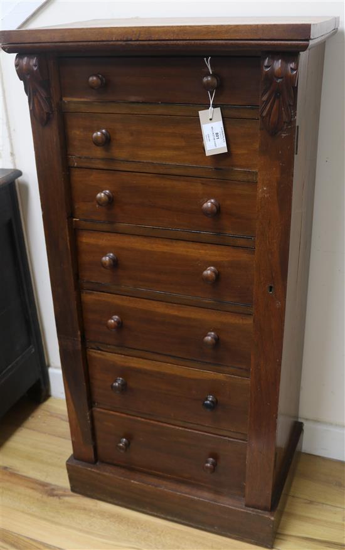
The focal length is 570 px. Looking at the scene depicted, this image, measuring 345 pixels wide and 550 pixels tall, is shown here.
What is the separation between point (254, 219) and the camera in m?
1.26

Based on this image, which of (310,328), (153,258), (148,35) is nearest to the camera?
(148,35)

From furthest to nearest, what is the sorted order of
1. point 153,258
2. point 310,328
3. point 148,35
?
point 310,328 > point 153,258 > point 148,35

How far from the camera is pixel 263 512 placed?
1.54m

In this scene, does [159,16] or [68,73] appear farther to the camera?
[159,16]

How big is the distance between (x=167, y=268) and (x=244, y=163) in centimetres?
33

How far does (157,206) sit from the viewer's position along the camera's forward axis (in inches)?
52.6

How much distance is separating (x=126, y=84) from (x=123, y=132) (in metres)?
0.11

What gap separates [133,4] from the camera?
5.30 ft

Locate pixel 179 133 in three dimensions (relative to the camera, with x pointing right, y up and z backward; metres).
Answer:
(0.02, 0.31, -1.25)

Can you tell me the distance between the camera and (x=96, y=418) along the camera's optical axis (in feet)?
5.47

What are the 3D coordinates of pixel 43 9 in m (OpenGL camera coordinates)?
(-0.39, 0.81, -1.72)

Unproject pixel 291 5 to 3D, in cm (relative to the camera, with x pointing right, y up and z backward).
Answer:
(31, 70, -147)

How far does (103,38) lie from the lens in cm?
116

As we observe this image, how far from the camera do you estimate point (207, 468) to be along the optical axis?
1530 millimetres

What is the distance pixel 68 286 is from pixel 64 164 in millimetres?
323

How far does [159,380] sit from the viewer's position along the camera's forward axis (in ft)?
5.01

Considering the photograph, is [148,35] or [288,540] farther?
[288,540]

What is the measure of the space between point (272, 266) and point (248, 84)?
1.30 feet

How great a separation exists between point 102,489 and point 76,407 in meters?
0.28

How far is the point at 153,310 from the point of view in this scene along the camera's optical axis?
1449mm

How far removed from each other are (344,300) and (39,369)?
45.7 inches

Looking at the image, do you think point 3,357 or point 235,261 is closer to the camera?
point 235,261
